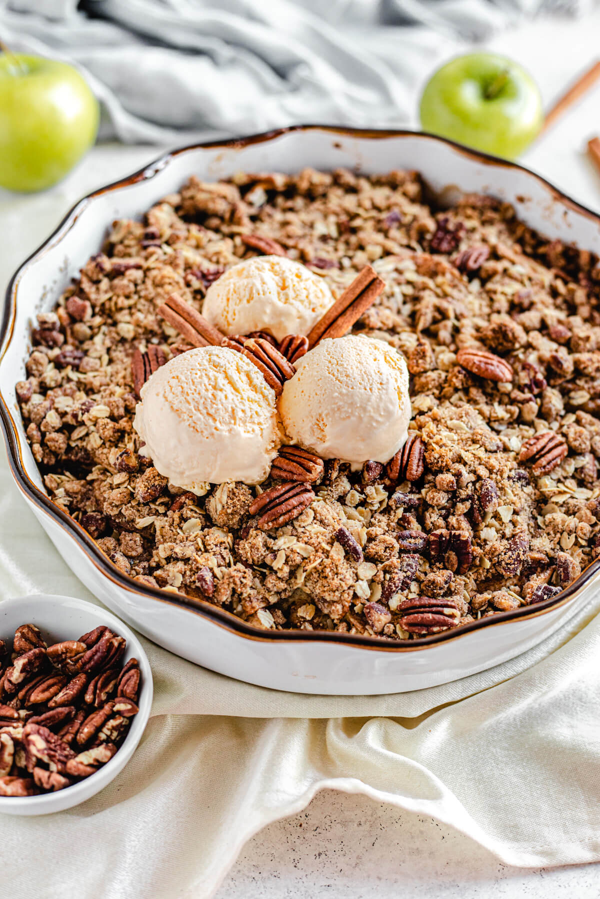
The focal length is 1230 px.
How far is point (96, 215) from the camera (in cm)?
57.8
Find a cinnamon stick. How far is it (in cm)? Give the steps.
Location: (348, 306)
Endpoints: (309, 347), (378, 275)
Apparent size = √((378 − 309)² + (347 − 275)²) = 100 px
True size ≈ 4.2 cm
Distance from the camera = focal length × true size ÷ apparent size = 1230 × 4.2 ÷ 100 = 51.7 cm
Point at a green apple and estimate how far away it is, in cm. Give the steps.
Location: (483, 104)
Endpoints: (425, 89), (542, 120)
Apparent size = √((542 − 425)² + (120 − 89)²) = 121 px
True size ≈ 6.6 cm
Distance from the camera = focal length × true size ÷ apparent size = 1230 × 6.6 ÷ 121 = 67.1 cm
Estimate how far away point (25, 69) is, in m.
0.666
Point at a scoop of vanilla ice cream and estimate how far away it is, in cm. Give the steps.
Location: (209, 420)
Endpoints: (147, 380), (270, 461)
Apparent size = √((270 − 147)² + (461 − 380)²) = 147 px
True size ≈ 5.7 cm
Distance from the camera = focal length × true size ÷ apparent size = 1230 × 5.7 ÷ 147 = 47.7 cm
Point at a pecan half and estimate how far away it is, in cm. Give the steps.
Location: (265, 360)
Endpoints: (226, 338), (288, 379)
Apparent size = √((288 − 226)² + (379 − 338)²) = 74 px
True size ≈ 3.0 cm
Distance from the camera = focal length × true size ÷ apparent size = 1230 × 3.0 ÷ 74 = 49.9 cm
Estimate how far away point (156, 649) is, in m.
0.490
